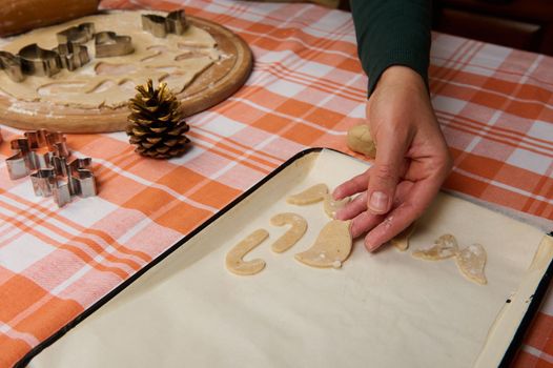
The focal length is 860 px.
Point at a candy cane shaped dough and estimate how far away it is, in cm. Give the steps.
Pixel: (243, 250)
Edges: (234, 272), (263, 229)
Span in pixels = √((263 - 234)² + (272 - 229)²) = 52 px
Actual span ≈ 4.3 cm
Distance = focal length × actual span / span in pixels = 860 × 4.3 / 52 = 71.1 cm
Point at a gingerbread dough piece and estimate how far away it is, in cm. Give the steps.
Pixel: (329, 246)
Edges: (308, 265), (350, 224)
Span in pixels = √((350 - 308)² + (265 - 224)²) = 59 px
Actual span ≈ 5.0 cm
Distance = focal length × actual span / span in pixels = 860 × 5.0 / 59 = 72.9 cm
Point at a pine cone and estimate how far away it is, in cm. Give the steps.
Pixel: (157, 122)
Edges: (148, 79), (166, 158)
Span in pixels = √((166 - 148)² + (158 - 79)²) = 81 px
Actual span ≈ 8.0 cm
Distance = focal length × actual span / span in pixels = 860 × 8.0 / 81 = 84.9 cm
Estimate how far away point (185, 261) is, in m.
0.703
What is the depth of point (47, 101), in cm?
92.5
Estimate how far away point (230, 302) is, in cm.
68.2
